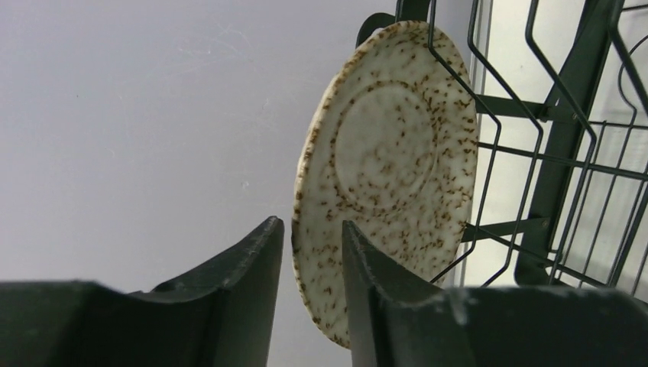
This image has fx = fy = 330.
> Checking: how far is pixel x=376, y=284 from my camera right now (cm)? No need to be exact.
Maybe 7 cm.
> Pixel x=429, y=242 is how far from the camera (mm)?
Estimated at 196 mm.
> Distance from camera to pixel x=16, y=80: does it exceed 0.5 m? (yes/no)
no
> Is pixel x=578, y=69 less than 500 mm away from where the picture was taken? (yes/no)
yes
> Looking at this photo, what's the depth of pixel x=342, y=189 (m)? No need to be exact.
0.16 m.
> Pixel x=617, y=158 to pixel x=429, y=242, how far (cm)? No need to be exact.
Around 21 cm, point to point.
